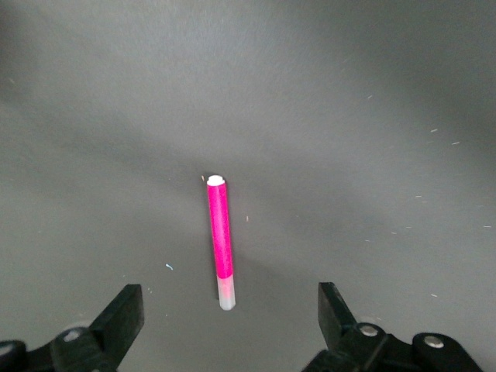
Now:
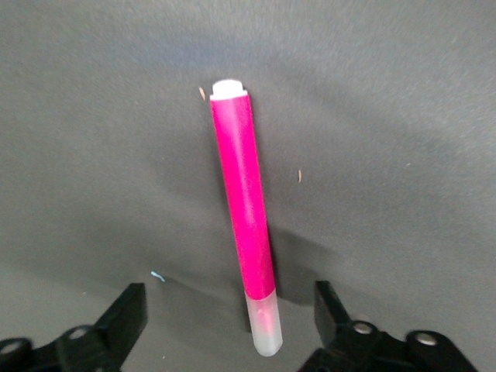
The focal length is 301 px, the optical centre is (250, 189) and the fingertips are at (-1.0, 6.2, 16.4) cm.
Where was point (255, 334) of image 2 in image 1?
[221, 298]
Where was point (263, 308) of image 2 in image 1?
[226, 283]
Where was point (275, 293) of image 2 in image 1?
[233, 274]
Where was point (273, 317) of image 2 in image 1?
[231, 288]
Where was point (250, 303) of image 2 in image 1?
[219, 281]
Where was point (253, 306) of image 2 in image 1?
[220, 282]
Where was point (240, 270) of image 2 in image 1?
[215, 264]
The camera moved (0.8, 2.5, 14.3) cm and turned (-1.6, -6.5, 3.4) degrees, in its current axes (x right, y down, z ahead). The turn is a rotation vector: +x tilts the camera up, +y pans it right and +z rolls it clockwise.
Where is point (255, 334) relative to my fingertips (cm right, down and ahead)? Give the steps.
In image 1: (221, 298)
Lens distortion: small
With the camera's turn undone = (221, 298) rotated by (1.6, 6.5, -3.4) degrees = (262, 289)
Shift in y = 289 − 334 = -45 px
Pixels from centre = 289 − 189 = 100 px
Depth = (focal length × move down − pixels from centre × move ahead) ÷ shift = (301 × 2.5 − 100 × 14.3) ÷ (-45) = (752.5 − 1430) ÷ (-45) = -677.5 ÷ (-45) = 15.1 cm
Right of the camera = (x − centre x) × depth ÷ focal length = (255 − 250) × 15.1 ÷ 301 = 0.3 cm
Down from the camera = (y − centre y) × depth ÷ focal length = (334 − 189) × 15.1 ÷ 301 = 7.3 cm
Offset = (right, down, depth) − fingertips = (0.3, 7.3, 15.1) − (-1.0, 6.2, 16.4) = (1.3, 1.1, -1.3) cm
Would the fingertips close on that exact spot? maybe
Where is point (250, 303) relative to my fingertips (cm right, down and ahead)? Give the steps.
In image 1: (219, 281)
Lens distortion: small
With the camera's turn undone = (219, 281) rotated by (1.6, 6.5, -3.4) degrees = (259, 272)
Shift in y = 272 − 303 = -31 px
Pixels from centre = 272 − 189 = 83 px
Depth = (focal length × move down − pixels from centre × move ahead) ÷ shift = (301 × 2.5 − 83 × 14.3) ÷ (-31) = (752.5 − 1186.9) ÷ (-31) = -434.4 ÷ (-31) = 14.0 cm
Right of the camera = (x − centre x) × depth ÷ focal length = (250 − 250) × 14.0 ÷ 301 = 0.0 cm
Down from the camera = (y − centre y) × depth ÷ focal length = (303 − 189) × 14.0 ÷ 301 = 5.3 cm
Offset = (right, down, depth) − fingertips = (0.0, 5.3, 14.0) − (-1.0, 6.2, 16.4) = (1.0, -0.9, -2.4) cm
Would the fingertips close on that exact spot? maybe
